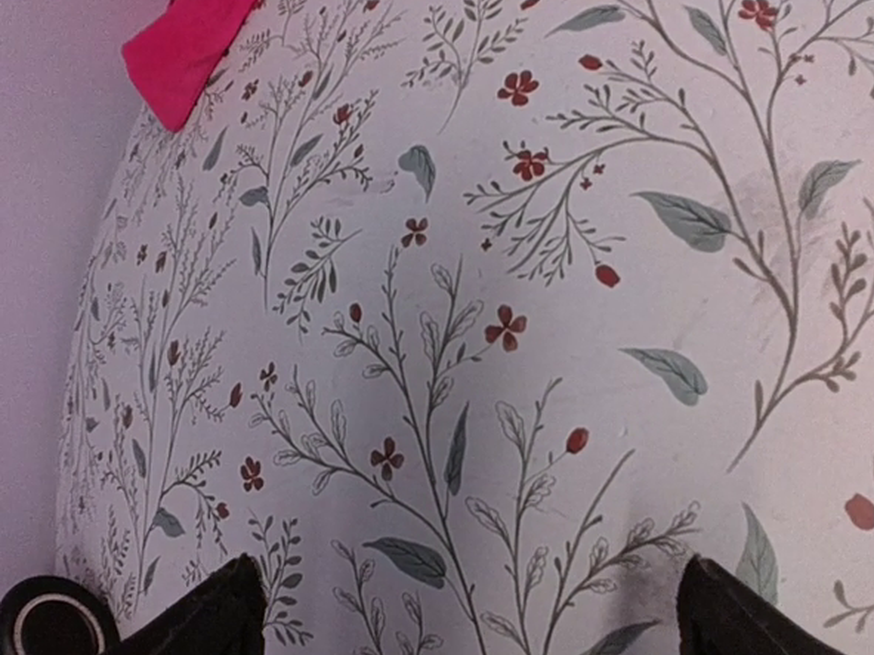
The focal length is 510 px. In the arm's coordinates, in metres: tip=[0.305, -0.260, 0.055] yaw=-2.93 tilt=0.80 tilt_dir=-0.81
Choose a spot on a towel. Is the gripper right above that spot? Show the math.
Towel: at (172, 59)
Where the gripper would land: (555, 547)
Gap right in the image ~ -0.261 m
Gap up in the image ~ 0.296 m
Image right, in the arm's axes = (cos(yaw), sin(yaw)) = (cos(-2.93), sin(-2.93)) = (-0.978, -0.210)
Image up, in the arm's axes = (-sin(yaw), cos(yaw)) = (0.210, -0.978)
Move = gap right * image right + gap up * image up = -0.261 * (-0.978, -0.210) + 0.296 * (0.210, -0.978) = (0.317, -0.235) m
Goal = tip + move = (0.305, -0.260) + (0.317, -0.235) = (0.622, -0.495) m
Length of the move = sqrt(0.317**2 + (-0.235)**2) = 0.395 m
Lined up (within 0.02 m)? 0.395 >= 0.02, so no
